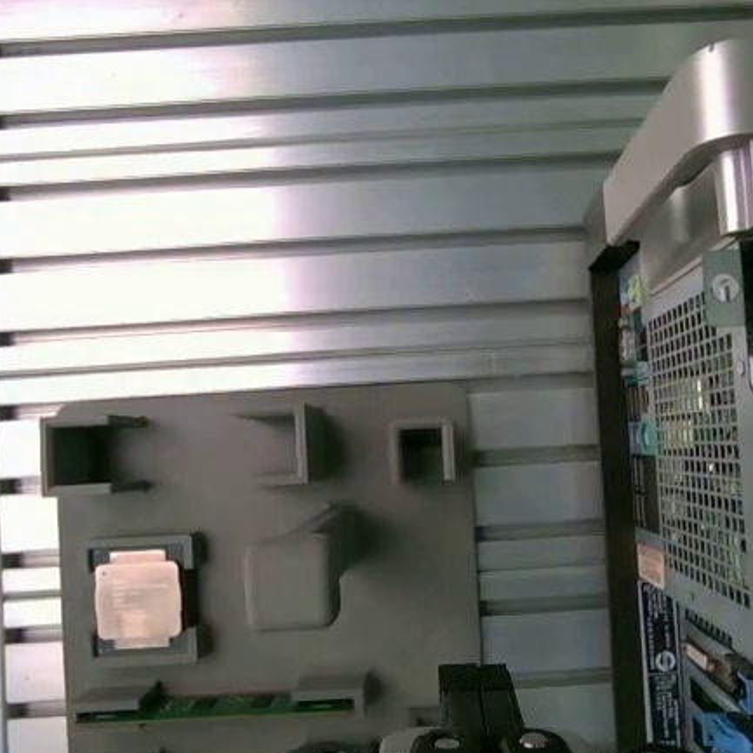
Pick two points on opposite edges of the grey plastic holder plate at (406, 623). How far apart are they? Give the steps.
Physical span ≈ 21.6 cm
Edge pixels: (63, 601), (475, 579)
Span in the image = √((475 − 63)² + (601 − 579)²) = 413 px
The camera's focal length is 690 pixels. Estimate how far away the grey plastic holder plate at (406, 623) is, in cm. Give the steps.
Distance = focal length × physical span / span in the image = 690 × 21.6 / 413 = 36.1 cm
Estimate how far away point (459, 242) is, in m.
0.373
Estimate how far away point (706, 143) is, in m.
0.209
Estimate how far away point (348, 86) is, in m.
0.375
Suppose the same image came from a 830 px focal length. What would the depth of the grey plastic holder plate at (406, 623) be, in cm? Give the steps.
Distance = focal length × physical span / span in the image = 830 × 21.6 / 413 = 43.4 cm
